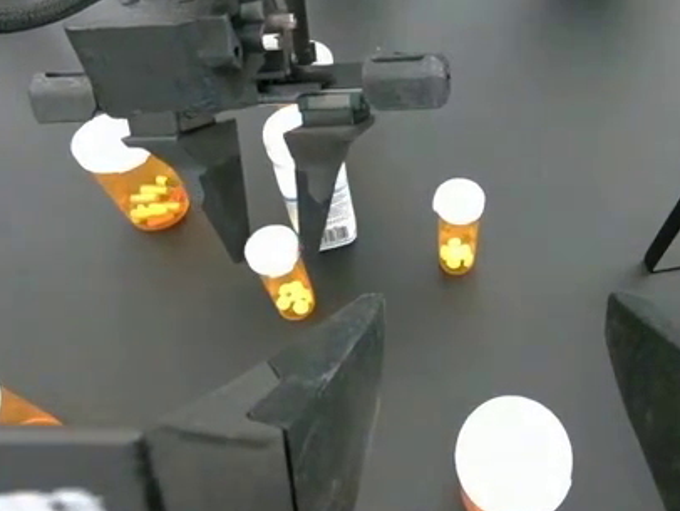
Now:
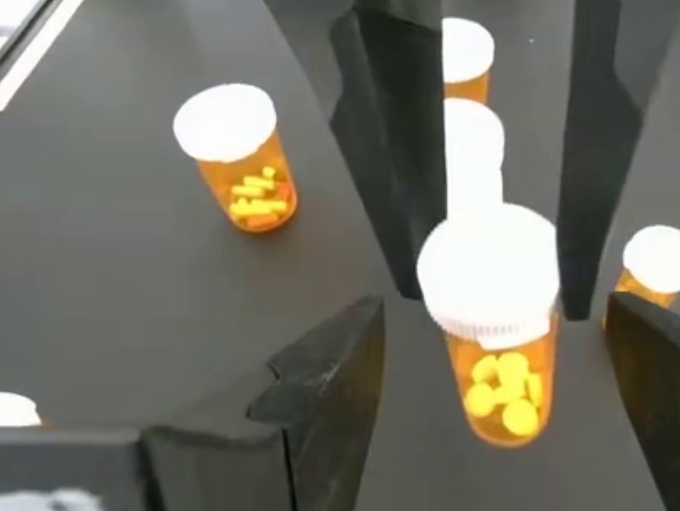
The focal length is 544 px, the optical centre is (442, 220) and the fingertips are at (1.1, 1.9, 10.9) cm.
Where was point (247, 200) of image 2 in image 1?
[144, 205]
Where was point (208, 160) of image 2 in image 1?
[105, 172]
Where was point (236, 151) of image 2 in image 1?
[130, 163]
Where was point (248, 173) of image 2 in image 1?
[143, 182]
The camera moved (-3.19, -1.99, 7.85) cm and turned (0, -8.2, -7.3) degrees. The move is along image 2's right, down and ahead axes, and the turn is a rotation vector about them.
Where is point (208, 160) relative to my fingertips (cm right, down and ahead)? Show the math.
Same point in image 1: (105, 172)
Lens distortion: small
Corrected for the turn = (105, 172) rotated by (0, 8.2, 7.3) degrees = (212, 141)
Shift in y = 141 - 160 = -19 px
Pixels from centre = 141 - 220 = -79 px
Depth = (focal length × move down - pixels from centre × move ahead) / shift = (544 × (-1.99) - (-79) × 7.85) / (-19) = (-1082.56 - (-620.15)) / (-19) = -462.41 / (-19) = 24.3 cm
Right of the camera = (x - centre x) × depth / focal length = (208 - 442) × 24.3 / 544 = -10.5 cm
Down from the camera = (y - centre y) × depth / focal length = (160 - 220) × 24.3 / 544 = -2.7 cm
From the fingertips = (right, down, depth) - fingertips = (-10.5, -2.7, 24.3) - (1.1, 1.9, 10.9) = (-11.6, -4.6, 13.4) cm
If I closed now, would that point be between the fingertips? no
